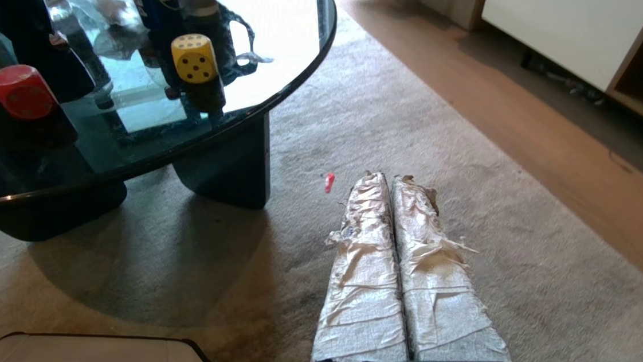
**Looking at the yellow die seen at 193,58, how wide is it? No need to be exact. Say it as you would aloud.**
five centimetres

**camera to the red round-cornered die seen at 20,89 distance pls
No need to be exact. Say it as you would aloud.**
forty-three centimetres

**Find the distance between the yellow die seen at 193,58 and the camera. No need to be exact. Say it as you would aloud.**
fifty centimetres

